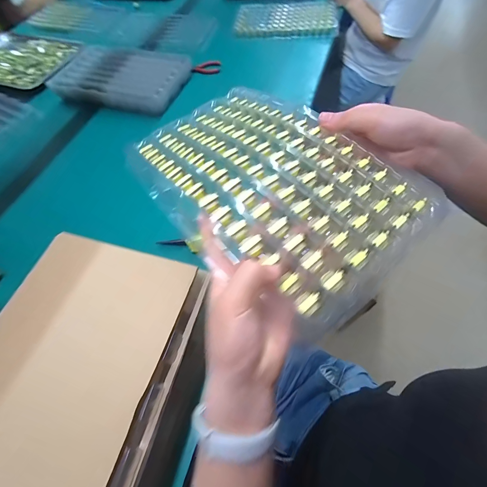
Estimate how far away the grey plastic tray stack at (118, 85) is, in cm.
78.0
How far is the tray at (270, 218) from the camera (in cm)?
29.8
